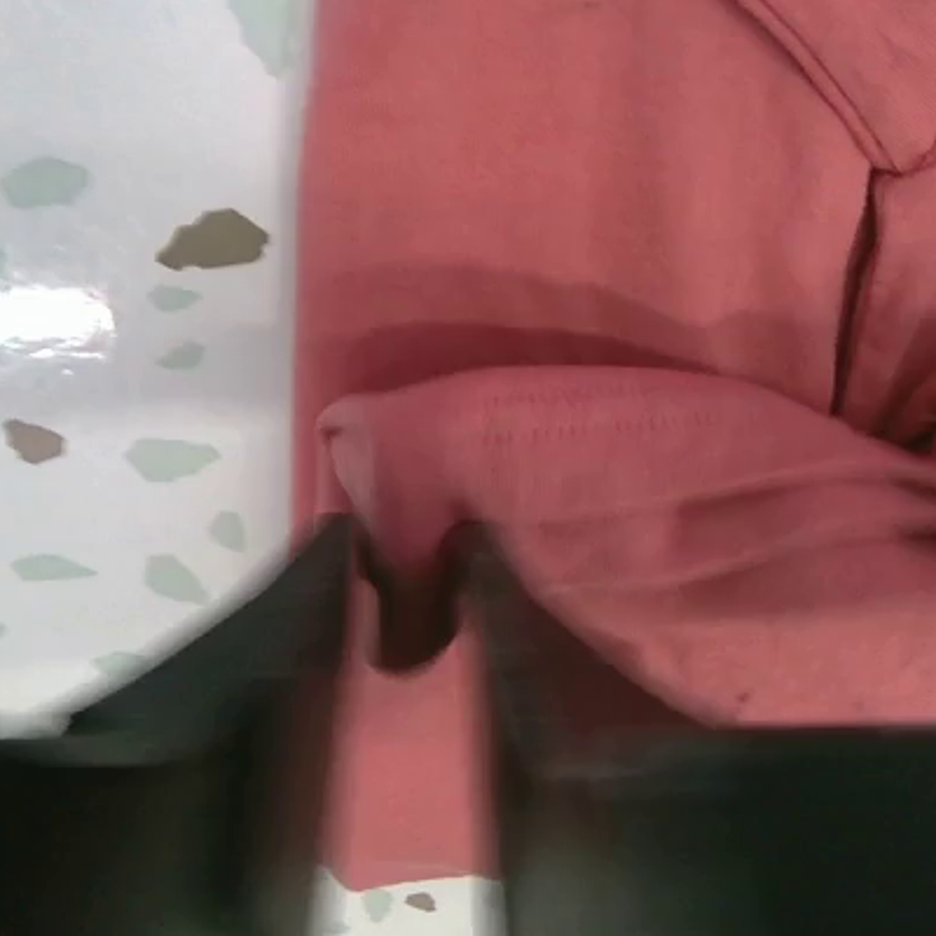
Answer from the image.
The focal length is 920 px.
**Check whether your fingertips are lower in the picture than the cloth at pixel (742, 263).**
Yes.

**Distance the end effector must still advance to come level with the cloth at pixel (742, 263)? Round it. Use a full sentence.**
To be level with the cloth, the gripper must still advance 2 inches.

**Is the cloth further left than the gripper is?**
No

